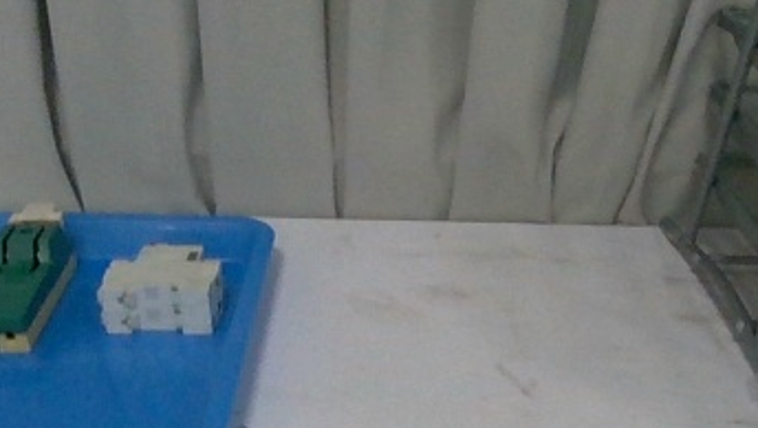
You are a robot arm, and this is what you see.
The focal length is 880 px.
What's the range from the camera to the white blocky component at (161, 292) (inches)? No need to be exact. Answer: 23 in
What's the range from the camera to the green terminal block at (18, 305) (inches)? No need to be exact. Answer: 23 in
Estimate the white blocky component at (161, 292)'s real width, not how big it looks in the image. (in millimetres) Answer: 81 mm
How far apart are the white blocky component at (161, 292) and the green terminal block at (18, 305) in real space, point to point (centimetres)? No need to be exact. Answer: 9 cm
